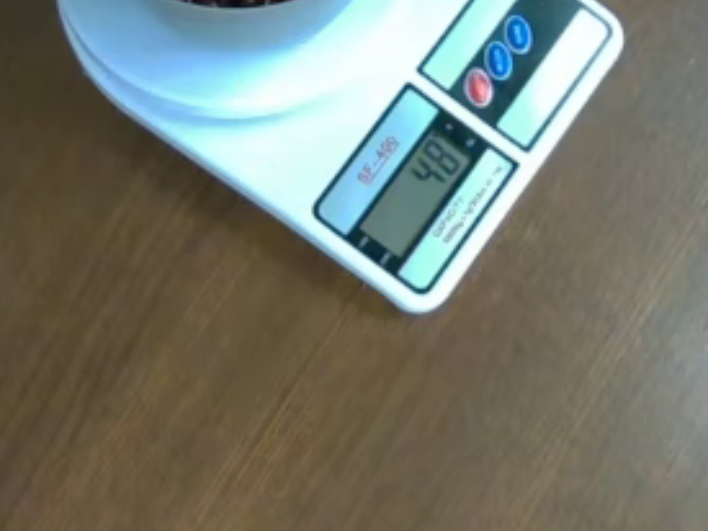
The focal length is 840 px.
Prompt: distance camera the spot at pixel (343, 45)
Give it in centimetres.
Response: approx. 33.0 cm

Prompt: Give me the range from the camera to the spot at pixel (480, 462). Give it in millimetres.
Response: approx. 324 mm

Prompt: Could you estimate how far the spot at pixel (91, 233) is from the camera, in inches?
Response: approx. 13.6 in

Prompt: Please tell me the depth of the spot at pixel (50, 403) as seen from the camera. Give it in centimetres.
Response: approx. 32.4 cm

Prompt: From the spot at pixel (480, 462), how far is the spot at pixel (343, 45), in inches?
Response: approx. 6.7 in

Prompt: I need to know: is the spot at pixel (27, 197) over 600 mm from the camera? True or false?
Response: false

